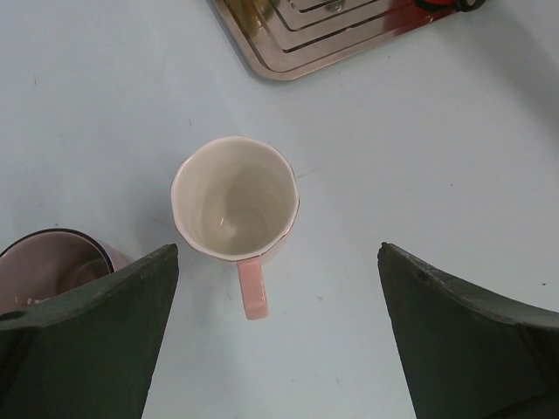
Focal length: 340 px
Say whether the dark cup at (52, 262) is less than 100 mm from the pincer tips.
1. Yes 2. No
2.
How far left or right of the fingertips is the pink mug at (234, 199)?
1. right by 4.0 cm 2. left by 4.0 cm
2.
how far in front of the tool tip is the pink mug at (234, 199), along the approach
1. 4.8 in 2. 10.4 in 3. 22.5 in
1.
